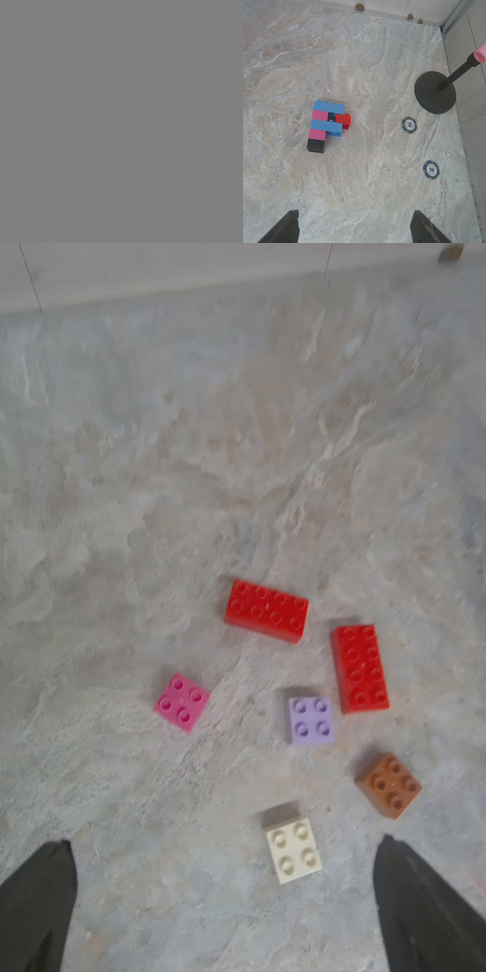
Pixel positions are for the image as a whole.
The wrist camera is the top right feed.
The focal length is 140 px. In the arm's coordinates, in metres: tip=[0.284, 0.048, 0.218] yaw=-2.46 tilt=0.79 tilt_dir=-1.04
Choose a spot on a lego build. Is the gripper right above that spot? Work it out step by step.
Lego build: at (327, 125)
Going straight down, the gripper lands at: (339, 195)
Error right in the image ≈ -0.031 m
Error up in the image ≈ 0.125 m
Image right, in the arm's axes = (cos(yaw), sin(yaw)) = (cos(-2.46), sin(-2.46)) = (-0.777, -0.630)
Image up, in the arm's axes = (-sin(yaw), cos(yaw)) = (0.630, -0.777)
Move = error right × image right + error up × image up = -0.031 × (-0.777, -0.630) + 0.125 × (0.630, -0.777) = (0.103, -0.078) m
Target = tip + move = (0.284, 0.048) + (0.103, -0.078) = (0.387, -0.030) m
Distance to move = √(0.103² + (-0.078)²) = 0.129 m
Lined up (within 0.02 m)? 0.129 ≥ 0.02, so no
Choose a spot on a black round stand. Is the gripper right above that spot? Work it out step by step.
Black round stand: at (434, 92)
Going straight down, the gripper lands at: (339, 195)
Error right in the image ≈ 0.238 m
Error up in the image ≈ 0.233 m
Image right, in the arm's axes = (cos(yaw), sin(yaw)) = (cos(-2.46), sin(-2.46)) = (-0.777, -0.630)
Image up, in the arm's axes = (-sin(yaw), cos(yaw)) = (0.630, -0.777)
Move = error right × image right + error up × image up = 0.238 × (-0.777, -0.630) + 0.233 × (0.630, -0.777) = (-0.038, -0.331) m
Target = tip + move = (0.284, 0.048) + (-0.038, -0.331) = (0.246, -0.283) m
Distance to move = √((-0.038)² + (-0.331)²) = 0.333 m
Lined up (within 0.02 m)? 0.333 ≥ 0.02, so no
